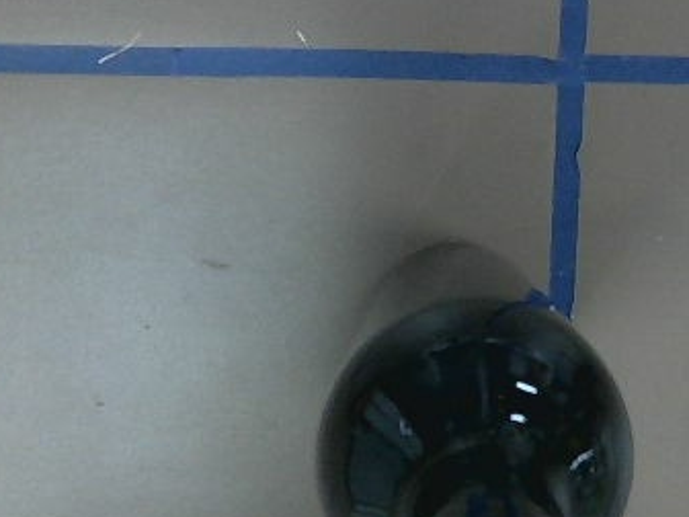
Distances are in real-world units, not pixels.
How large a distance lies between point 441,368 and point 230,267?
17.6 cm

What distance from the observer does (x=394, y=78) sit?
348 millimetres

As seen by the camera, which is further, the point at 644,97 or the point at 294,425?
the point at 294,425

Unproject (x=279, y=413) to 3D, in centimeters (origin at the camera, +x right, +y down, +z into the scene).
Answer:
(-2.5, 6.0, 36.8)

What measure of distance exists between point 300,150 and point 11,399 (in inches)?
5.72

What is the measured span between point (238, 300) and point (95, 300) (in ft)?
0.174

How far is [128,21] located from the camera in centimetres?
35.4

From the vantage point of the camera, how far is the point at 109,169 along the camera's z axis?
362 mm

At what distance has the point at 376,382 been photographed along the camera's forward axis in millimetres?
207

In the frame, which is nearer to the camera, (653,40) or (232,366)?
(653,40)

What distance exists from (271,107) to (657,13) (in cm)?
14.3

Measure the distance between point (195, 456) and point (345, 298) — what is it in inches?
3.36

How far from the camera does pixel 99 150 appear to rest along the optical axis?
0.361 m

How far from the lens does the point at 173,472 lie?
0.375 m

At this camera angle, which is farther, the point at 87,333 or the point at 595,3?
the point at 87,333

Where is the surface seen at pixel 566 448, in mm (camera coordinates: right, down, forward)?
(46, 39, 190)

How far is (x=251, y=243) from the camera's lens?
361 mm

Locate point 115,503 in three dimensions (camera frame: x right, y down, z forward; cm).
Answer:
(-8.8, 9.6, 37.9)

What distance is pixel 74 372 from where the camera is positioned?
0.373m

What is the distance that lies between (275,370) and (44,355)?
0.086 meters

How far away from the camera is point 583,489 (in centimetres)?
19.3
